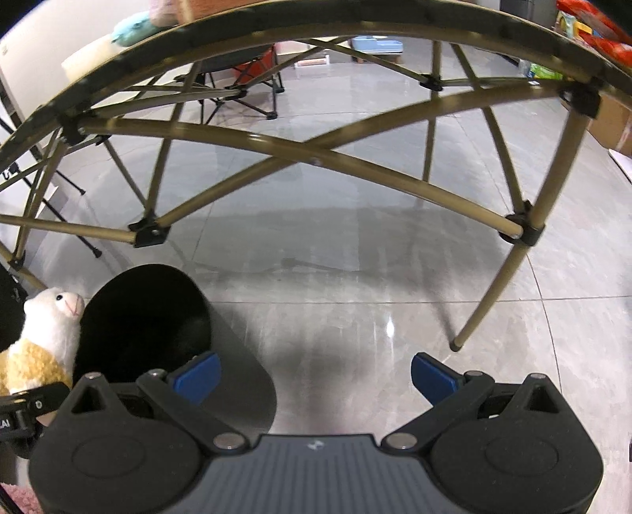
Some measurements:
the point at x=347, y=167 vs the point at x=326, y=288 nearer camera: The point at x=347, y=167
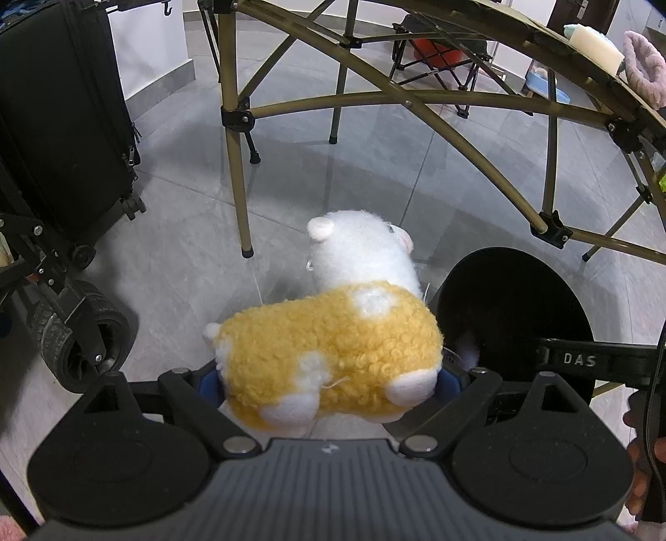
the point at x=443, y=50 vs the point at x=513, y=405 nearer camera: The point at x=513, y=405
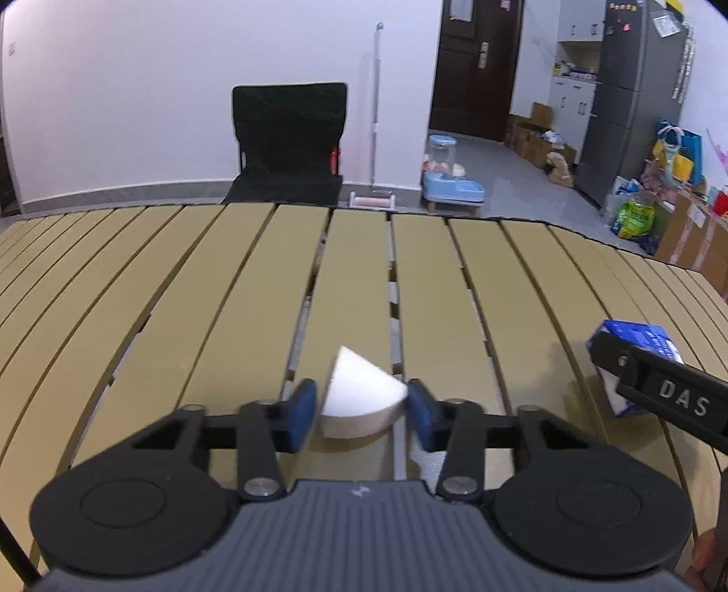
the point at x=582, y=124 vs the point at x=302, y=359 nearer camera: The point at x=302, y=359
